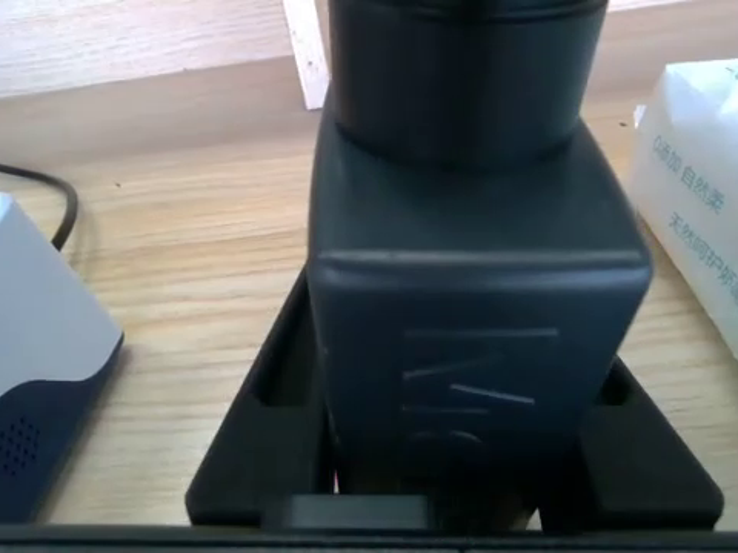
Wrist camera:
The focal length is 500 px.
- At what distance from the camera does the surface at (732, 103) appear, in centimetres? Use a full sentence.
- By my estimate, the surface at (732, 103) is 14.2 cm from the camera.
- Depth difference? the surface at (73, 88) vs. the surface at (701, 248). Give it in centimetres. Use a full sentence.
- From the viewpoint, the surface at (73, 88) is farther than the surface at (701, 248) by approximately 23.8 cm.
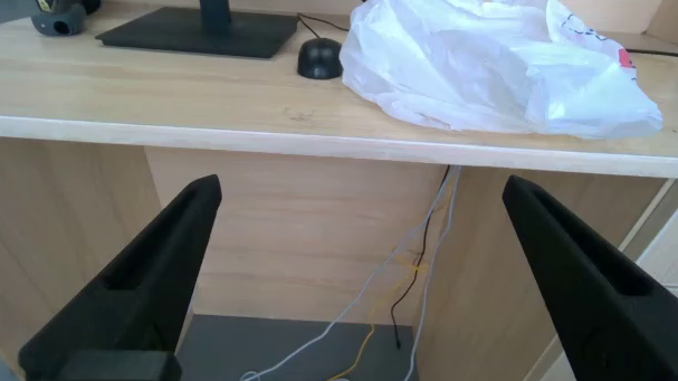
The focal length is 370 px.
- At what distance from the camera does the surface at (235, 72) appear, in centimetres? Use a full sentence.
- By my estimate, the surface at (235, 72) is 41.5 cm from the camera.
- Depth difference? the surface at (209, 264) vs. the surface at (72, 158). Give it in centimetres. Use a full sentence.
- From the viewpoint, the surface at (209, 264) is farther than the surface at (72, 158) by approximately 42.0 cm.
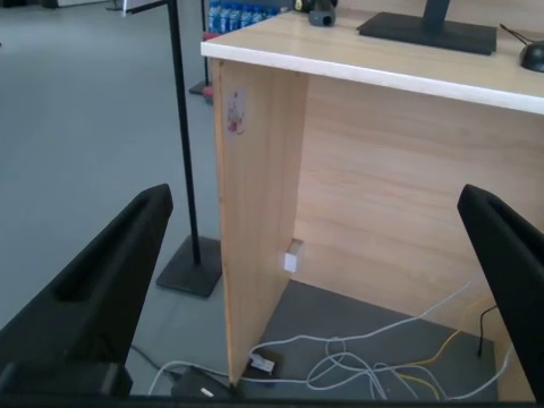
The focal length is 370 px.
- At what distance from the camera does the surface at (35, 68) appear, in centimetres? Use a full sentence.
- By my estimate, the surface at (35, 68) is 306.1 cm from the camera.
